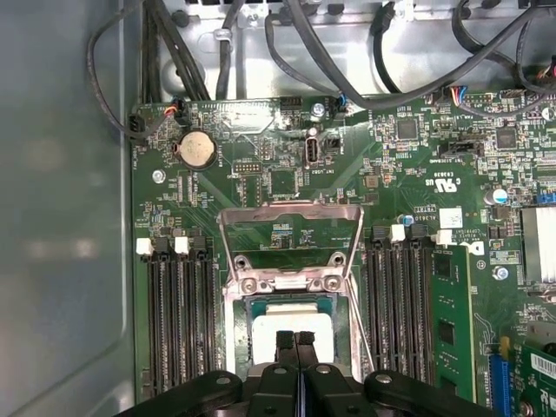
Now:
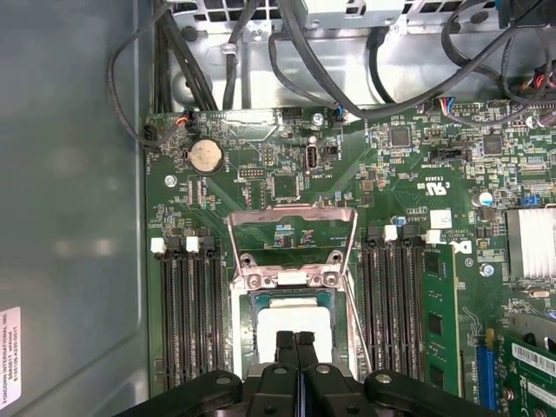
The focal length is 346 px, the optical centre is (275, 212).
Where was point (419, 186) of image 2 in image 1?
[427, 182]
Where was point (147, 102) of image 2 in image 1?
[134, 91]
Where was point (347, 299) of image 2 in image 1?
[350, 304]
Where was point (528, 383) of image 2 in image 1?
[551, 399]
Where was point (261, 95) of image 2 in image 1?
[256, 84]
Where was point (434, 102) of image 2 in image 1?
[445, 92]
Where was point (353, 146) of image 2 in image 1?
[356, 139]
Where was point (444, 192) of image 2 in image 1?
[454, 189]
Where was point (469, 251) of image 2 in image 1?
[481, 253]
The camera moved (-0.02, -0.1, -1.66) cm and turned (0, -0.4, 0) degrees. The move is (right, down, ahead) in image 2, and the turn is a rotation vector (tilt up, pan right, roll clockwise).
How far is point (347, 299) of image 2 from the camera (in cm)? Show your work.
In image 1: (350, 304)
Lens distortion: small
Corrected for the turn = (350, 304) rotated by (0, 0.4, 0) degrees = (353, 304)
Disparity in x = 353 - 347 = 6 px, too small to triangulate
Depth ≈ 21.1 cm
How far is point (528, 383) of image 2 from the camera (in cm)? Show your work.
In image 1: (551, 399)
Lens distortion: small
Corrected for the turn = (551, 399) rotated by (0, 0.4, 0) degrees = (555, 400)
Disparity in x = 555 - 528 = 27 px
Pixels from centre = 555 - 275 = 280 px
Depth = (focal length · move right - pixels from centre · move ahead) / disparity = (346 · (-0.02) - 280 · (-1.66)) / 27 = (-6.92 - (-464.8)) / 27 = 457.88 / 27 = 17.0 cm
